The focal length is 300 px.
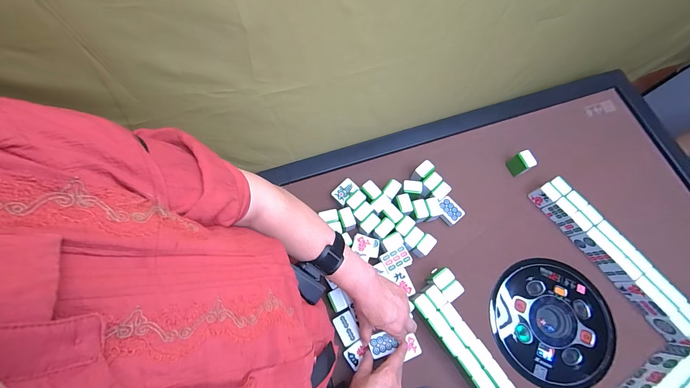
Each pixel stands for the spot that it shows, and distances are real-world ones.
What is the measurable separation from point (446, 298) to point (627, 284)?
1.163ft

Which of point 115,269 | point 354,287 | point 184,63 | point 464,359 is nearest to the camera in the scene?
point 115,269

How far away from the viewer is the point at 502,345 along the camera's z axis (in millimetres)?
541

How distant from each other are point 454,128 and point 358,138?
22.6 cm

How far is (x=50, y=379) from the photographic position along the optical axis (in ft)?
0.48

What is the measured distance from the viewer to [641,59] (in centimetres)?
79.9

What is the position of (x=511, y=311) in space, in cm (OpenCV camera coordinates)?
(32.1, 22.6, 57.1)

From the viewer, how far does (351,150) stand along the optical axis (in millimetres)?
679

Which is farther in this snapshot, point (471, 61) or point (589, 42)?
point (589, 42)

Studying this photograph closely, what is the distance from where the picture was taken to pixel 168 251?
0.22 metres

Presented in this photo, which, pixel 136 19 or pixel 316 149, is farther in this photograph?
pixel 316 149

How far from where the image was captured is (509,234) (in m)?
0.63

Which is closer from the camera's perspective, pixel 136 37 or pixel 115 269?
pixel 115 269

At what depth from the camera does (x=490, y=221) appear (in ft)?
2.10

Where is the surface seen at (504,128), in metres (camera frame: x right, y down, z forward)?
(0.377, -0.155, 0.701)

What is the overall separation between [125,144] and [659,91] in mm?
2179

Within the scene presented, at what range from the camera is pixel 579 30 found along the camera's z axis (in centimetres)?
56.2

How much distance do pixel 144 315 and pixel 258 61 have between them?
32.9 cm

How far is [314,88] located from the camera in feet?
1.56

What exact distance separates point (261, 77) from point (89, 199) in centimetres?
28.9

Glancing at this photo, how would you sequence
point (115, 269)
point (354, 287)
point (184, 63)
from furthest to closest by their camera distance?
point (354, 287)
point (184, 63)
point (115, 269)

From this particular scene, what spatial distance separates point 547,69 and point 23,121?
0.81 m

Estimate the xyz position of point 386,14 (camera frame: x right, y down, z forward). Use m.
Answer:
(0.059, -0.253, 0.420)
